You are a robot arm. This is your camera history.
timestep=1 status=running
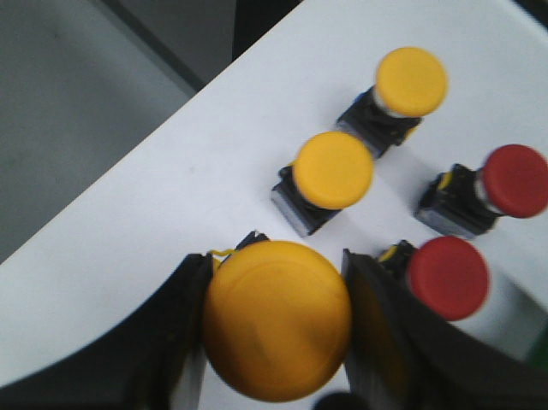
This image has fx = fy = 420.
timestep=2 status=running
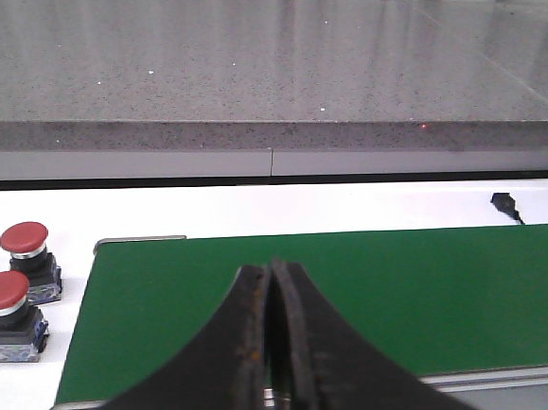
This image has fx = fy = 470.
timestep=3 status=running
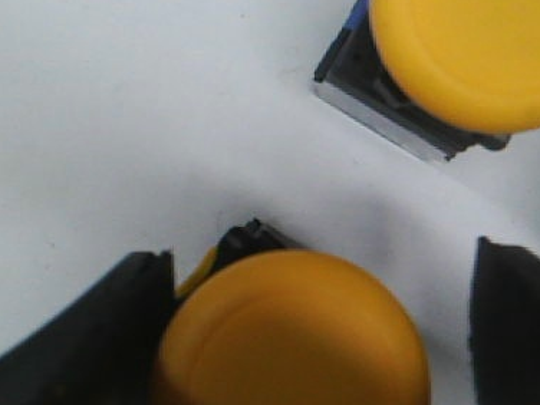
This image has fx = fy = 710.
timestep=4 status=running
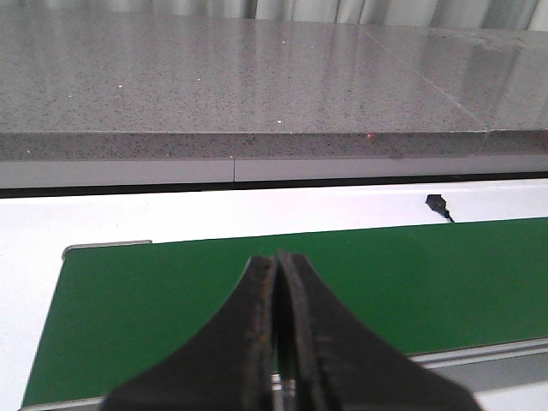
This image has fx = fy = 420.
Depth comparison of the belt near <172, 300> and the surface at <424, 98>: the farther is the surface at <424, 98>.
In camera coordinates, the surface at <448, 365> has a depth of 33.7 cm.
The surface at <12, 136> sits 51.7 cm from the camera.
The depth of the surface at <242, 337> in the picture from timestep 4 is 7.1 cm.
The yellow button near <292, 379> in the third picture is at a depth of 9.7 cm.
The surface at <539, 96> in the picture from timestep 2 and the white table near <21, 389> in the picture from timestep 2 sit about 69.5 cm from each other.
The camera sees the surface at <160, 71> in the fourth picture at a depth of 72.3 cm.
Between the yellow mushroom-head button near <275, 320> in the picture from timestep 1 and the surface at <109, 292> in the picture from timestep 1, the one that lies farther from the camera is the surface at <109, 292> in the picture from timestep 1.
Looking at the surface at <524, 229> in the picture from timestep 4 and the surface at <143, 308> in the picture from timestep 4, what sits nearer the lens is the surface at <143, 308> in the picture from timestep 4.
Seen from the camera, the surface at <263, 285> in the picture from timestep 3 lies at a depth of 9.8 cm.
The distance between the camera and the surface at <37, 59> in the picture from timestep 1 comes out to 104.1 cm.
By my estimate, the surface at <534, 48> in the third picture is 9.8 cm from the camera.
